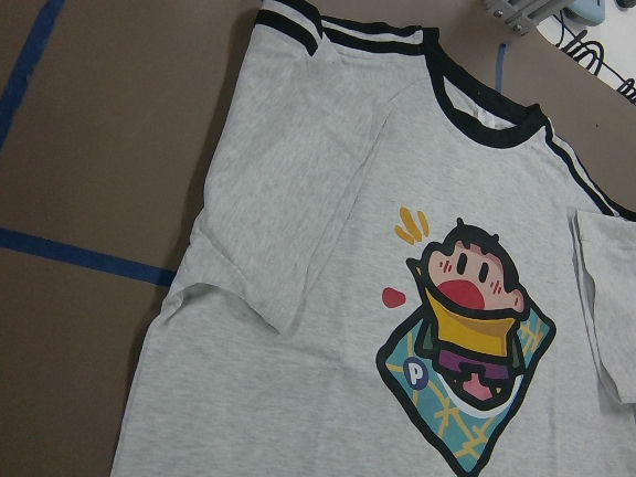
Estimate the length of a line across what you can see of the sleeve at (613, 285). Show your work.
Physical span ≈ 20.1 cm
Endpoints: (612, 217), (615, 398)
Span in the image = √((615 - 612)² + (398 - 217)²) = 181 px
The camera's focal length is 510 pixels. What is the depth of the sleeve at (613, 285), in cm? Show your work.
Distance = focal length × physical span / span in the image = 510 × 20.1 / 181 = 56.6 cm
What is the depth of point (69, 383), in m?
0.272
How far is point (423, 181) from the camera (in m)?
0.457
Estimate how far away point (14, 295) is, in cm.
26.8
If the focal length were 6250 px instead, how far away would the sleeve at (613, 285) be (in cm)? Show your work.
Distance = focal length × physical span / span in the image = 6250 × 20.1 / 181 = 694.1 cm
